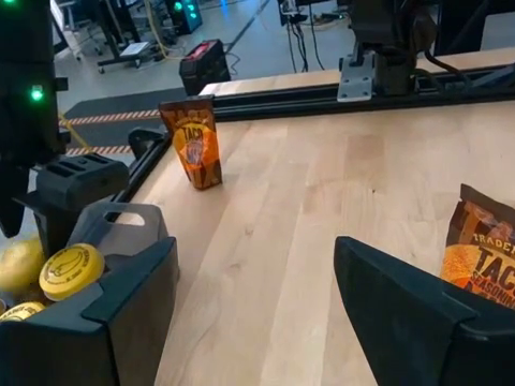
Which side, left or right, should the arm veer to avoid clipping the taco mix packet located at <503, 252>? left
Which way should the taco mix packet located at <503, 252> slide to reach the farther side edge of the photo, right or left? left
Which direction should the brown-orange spice packet located at <189, 114> be pushed, toward the camera or away from the camera, so it ends up the same distance from the lens as the taco mix packet located at <503, 252>? toward the camera
Would a depth camera at this viewpoint give the brown-orange spice packet located at <189, 114> a greater depth reading than the taco mix packet located at <503, 252>? yes
In OpenGL-style texture coordinates with v = 0 at the bottom of the image, which has the greater v, the brown-orange spice packet located at <189, 114> or the taco mix packet located at <503, 252>? the brown-orange spice packet
